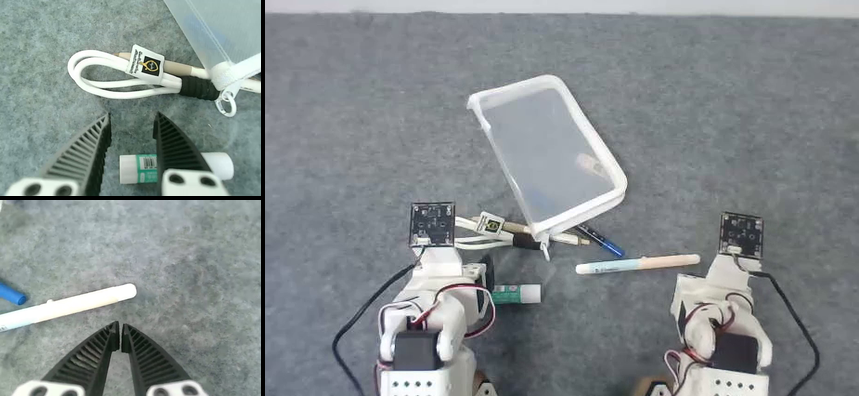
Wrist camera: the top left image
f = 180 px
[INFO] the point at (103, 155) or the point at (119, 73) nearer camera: the point at (103, 155)
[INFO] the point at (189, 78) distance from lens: 0.15 m
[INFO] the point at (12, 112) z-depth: 0.16 m
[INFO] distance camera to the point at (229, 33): 0.15 m
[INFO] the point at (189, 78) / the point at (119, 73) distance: 0.06 m
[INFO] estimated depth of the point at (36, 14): 0.18 m
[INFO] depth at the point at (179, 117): 0.15 m
